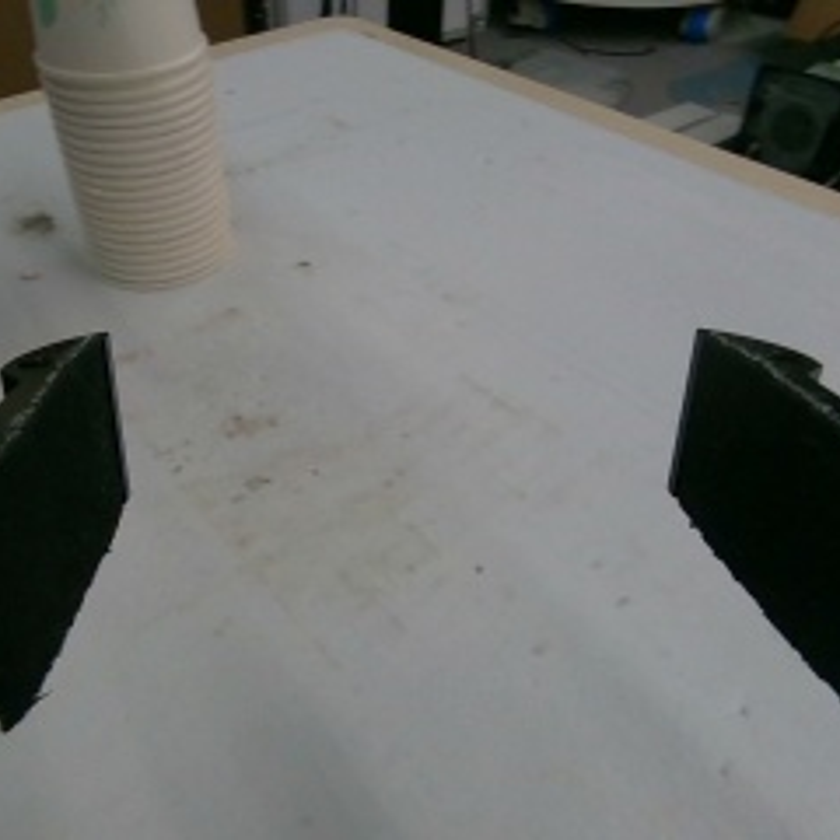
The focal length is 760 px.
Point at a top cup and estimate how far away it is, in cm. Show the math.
Position in the image: (99, 36)
Edges: (36, 36), (204, 36)
Size in the image = 204 − 36 = 168 px
Actual size ≈ 6.7 cm
Depth = focal length × actual size / size in the image = 760 × 6.7 / 168 = 30.3 cm
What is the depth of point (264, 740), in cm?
20.4
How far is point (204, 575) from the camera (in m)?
0.244
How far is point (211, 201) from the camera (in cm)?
36.0
